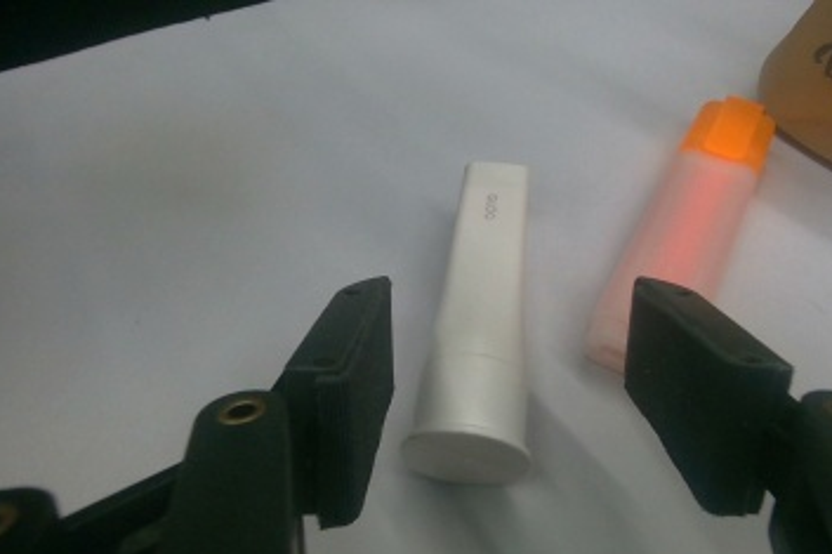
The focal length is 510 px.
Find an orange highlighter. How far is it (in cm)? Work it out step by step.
Position in the image: (682, 241)
Edge pixels: (644, 216), (726, 257)
Span in pixels = sqrt((726 - 644)^2 + (257 - 216)^2) = 92 px
Real span ≈ 2.5 cm
Distance from the camera = focal length * real span / span in pixels = 510 * 2.5 / 92 = 13.9 cm
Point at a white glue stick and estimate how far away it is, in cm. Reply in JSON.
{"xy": [463, 446], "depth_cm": 10.2}
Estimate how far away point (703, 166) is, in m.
0.160
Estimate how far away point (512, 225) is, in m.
0.138
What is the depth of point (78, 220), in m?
0.168
